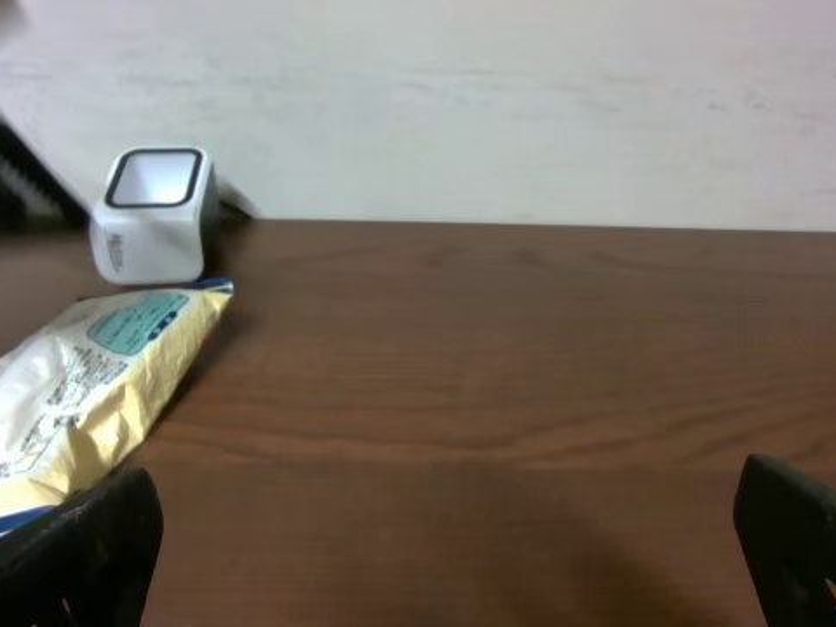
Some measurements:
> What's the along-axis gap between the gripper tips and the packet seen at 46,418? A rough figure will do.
17 centimetres
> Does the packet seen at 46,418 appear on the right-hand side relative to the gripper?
no
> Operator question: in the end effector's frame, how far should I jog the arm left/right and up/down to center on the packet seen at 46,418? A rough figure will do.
21 centimetres to the left, then 10 centimetres down
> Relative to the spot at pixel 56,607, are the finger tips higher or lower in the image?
higher
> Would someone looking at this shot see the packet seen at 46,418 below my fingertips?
no
